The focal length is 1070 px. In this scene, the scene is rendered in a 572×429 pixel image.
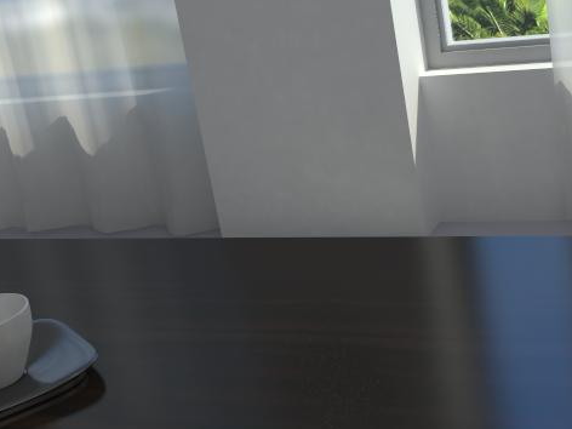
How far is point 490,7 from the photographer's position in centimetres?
335

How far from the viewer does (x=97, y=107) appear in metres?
3.88

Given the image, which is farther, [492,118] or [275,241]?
[492,118]

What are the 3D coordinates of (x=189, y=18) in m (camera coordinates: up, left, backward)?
(0.64, 0.31, -3.51)

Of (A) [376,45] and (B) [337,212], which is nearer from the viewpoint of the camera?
(A) [376,45]

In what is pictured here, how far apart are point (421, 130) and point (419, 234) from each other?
0.33 m

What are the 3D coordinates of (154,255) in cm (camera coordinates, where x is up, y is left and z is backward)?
(-4, 14, -117)

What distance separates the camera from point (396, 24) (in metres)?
3.24

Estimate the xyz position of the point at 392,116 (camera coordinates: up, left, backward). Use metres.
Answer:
(0.30, -0.33, -3.33)

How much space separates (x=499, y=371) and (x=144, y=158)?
3.25 m

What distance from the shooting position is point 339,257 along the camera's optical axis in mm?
1066

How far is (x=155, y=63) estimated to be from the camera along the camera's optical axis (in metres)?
3.68

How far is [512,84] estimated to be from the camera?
129 inches

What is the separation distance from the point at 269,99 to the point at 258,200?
0.36 meters

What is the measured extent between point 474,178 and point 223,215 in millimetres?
881

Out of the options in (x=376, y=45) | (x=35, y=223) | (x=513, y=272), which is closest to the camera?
(x=513, y=272)

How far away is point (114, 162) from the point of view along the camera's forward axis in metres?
3.94

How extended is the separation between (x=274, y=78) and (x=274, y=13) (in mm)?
211

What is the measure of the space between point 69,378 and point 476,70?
264 centimetres

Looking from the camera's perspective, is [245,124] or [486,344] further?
[245,124]

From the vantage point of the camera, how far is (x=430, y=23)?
3425mm

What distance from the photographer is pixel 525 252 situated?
39.0 inches

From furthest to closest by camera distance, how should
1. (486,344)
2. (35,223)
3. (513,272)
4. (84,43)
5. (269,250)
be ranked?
(35,223) → (84,43) → (269,250) → (513,272) → (486,344)
